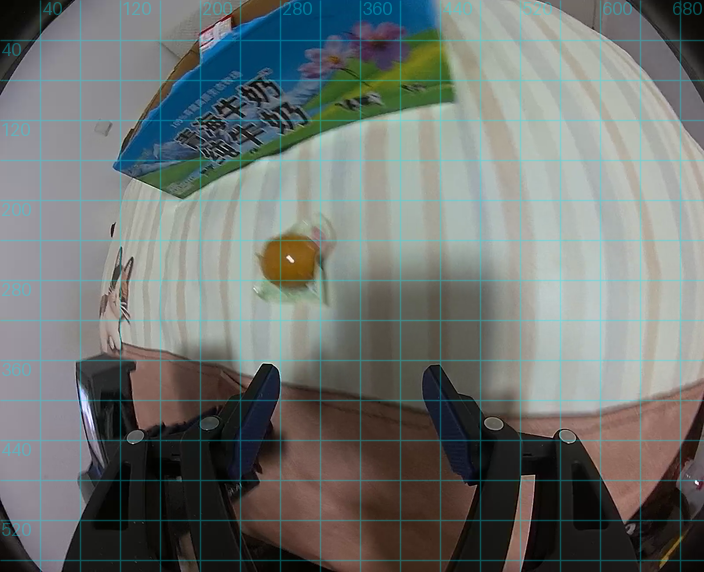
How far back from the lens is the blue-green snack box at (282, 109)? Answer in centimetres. ~18.7 cm
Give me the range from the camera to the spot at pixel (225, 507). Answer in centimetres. ~4.1 cm
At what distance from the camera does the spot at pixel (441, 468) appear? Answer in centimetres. ~15.8 cm
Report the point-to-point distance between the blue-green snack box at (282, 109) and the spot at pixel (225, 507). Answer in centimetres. ~25.1 cm
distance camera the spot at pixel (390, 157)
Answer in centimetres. ~19.3 cm
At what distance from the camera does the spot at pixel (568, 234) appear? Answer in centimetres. ~13.4 cm
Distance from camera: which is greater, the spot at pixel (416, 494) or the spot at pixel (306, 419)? The spot at pixel (306, 419)
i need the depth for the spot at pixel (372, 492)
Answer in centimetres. ~17.4 cm
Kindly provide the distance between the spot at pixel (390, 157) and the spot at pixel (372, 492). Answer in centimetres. ~26.7 cm
